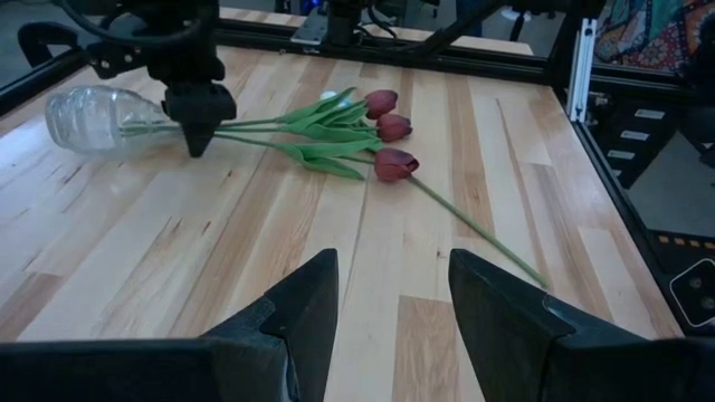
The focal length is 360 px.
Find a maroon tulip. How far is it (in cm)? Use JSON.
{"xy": [396, 162], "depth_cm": 38.8}
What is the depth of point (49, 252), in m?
0.301
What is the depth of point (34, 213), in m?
0.328
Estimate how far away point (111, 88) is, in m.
0.356
